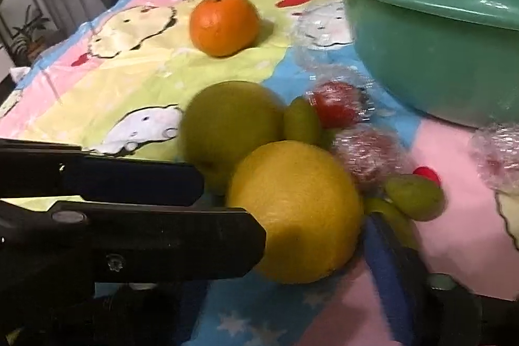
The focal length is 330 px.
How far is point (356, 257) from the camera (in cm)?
12.8
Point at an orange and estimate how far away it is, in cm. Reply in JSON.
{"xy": [225, 23], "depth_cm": 25.3}
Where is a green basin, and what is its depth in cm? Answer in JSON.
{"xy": [478, 23], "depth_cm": 10.0}
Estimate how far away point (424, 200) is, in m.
0.127
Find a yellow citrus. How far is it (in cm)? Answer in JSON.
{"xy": [299, 211], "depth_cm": 10.4}
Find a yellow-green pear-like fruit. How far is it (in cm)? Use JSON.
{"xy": [231, 129], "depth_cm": 14.0}
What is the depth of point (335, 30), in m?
0.270
